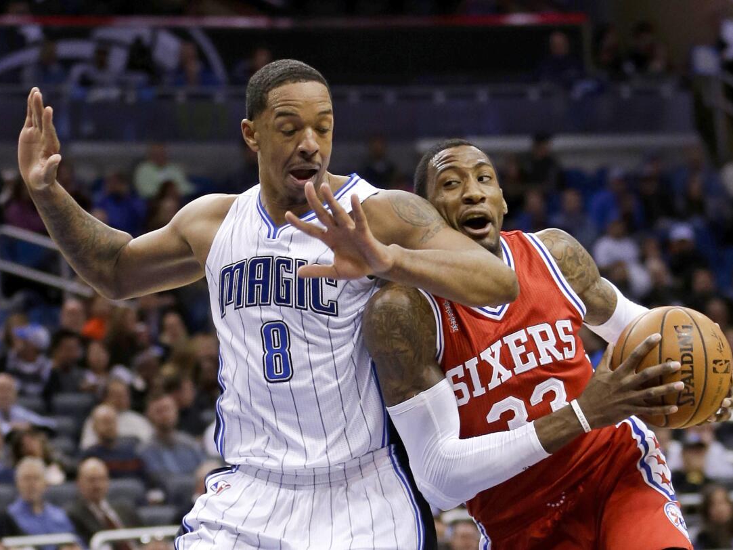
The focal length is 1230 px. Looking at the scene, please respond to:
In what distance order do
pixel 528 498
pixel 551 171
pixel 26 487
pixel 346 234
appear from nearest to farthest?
pixel 346 234 → pixel 528 498 → pixel 26 487 → pixel 551 171

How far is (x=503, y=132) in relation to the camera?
1528 centimetres

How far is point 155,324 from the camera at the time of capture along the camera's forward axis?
1144 centimetres

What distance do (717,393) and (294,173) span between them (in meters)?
1.53

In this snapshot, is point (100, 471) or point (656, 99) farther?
point (656, 99)

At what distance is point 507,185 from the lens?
13928mm

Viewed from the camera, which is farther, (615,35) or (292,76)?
(615,35)

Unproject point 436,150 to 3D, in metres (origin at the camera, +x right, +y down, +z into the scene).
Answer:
(0.26, -0.46, 4.54)

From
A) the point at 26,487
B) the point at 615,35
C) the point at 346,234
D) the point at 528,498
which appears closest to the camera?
the point at 346,234

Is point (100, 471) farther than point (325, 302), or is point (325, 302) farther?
point (100, 471)

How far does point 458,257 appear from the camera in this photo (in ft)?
12.3

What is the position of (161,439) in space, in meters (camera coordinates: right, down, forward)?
(-1.56, 1.24, 9.35)

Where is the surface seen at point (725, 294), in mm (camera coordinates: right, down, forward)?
(3860, 215, 13234)

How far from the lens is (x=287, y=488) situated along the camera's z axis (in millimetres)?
3992

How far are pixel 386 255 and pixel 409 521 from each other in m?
0.96

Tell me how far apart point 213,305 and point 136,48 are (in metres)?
11.4

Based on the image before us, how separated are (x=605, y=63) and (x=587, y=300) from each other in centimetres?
1271

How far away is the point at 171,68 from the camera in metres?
15.4

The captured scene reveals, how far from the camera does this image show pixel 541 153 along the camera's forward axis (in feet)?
47.3

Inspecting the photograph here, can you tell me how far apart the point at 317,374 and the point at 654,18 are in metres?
15.9

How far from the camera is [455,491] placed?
155 inches

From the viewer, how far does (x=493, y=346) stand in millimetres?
4138

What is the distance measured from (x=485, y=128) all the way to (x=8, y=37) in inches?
234
